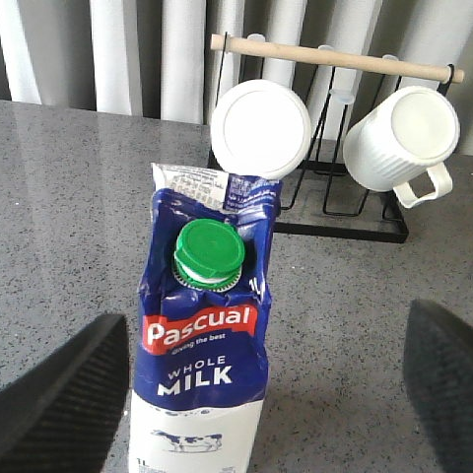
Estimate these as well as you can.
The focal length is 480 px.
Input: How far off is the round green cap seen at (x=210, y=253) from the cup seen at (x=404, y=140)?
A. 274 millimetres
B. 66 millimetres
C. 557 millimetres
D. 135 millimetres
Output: A.
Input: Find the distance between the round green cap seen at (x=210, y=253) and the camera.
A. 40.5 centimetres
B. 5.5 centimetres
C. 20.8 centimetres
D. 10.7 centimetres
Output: C.
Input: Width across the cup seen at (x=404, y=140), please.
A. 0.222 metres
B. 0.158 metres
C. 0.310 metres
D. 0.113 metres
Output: D.
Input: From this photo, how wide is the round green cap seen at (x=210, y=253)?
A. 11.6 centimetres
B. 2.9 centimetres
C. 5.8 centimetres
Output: B.
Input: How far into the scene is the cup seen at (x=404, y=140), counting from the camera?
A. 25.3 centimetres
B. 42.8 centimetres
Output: B.
